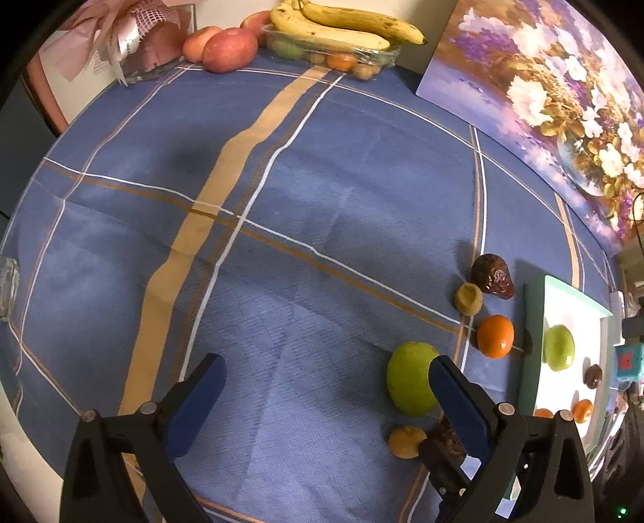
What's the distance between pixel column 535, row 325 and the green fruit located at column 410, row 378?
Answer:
roughly 15.0 cm
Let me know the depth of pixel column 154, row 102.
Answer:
roughly 18.8 cm
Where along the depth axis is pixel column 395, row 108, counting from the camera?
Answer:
roughly 22.5 cm
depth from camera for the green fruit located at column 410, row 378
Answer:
roughly 12.9 cm
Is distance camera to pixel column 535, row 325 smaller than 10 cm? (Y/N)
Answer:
N
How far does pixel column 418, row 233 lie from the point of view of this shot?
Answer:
roughly 18.4 cm
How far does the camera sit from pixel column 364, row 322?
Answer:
roughly 16.1 cm
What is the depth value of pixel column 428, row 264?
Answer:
roughly 17.9 cm
